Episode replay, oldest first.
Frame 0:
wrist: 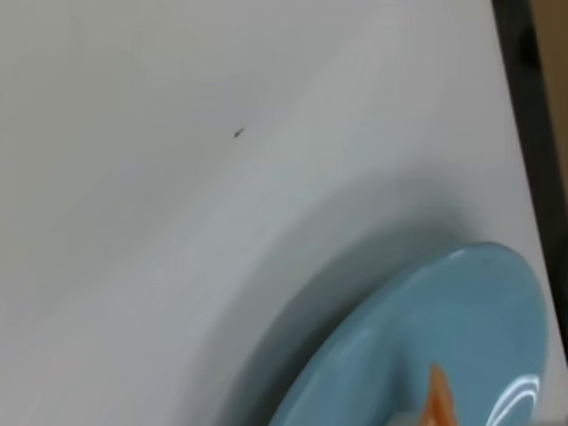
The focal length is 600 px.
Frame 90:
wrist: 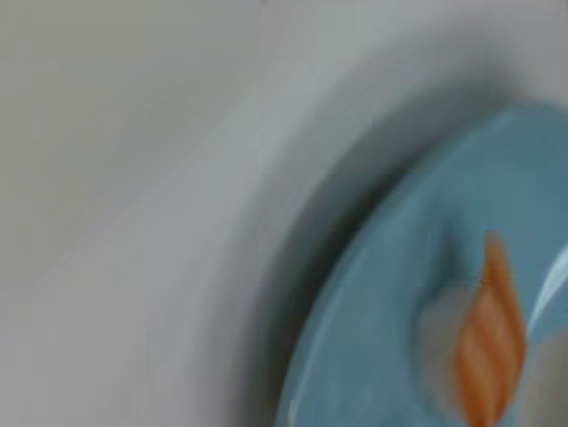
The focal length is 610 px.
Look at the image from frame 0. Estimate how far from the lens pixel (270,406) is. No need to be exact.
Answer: 10 in
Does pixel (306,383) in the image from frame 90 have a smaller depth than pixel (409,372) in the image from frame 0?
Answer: Yes
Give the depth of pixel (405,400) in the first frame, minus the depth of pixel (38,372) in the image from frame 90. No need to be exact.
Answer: 5 in
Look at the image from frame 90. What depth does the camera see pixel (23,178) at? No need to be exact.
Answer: 6 in
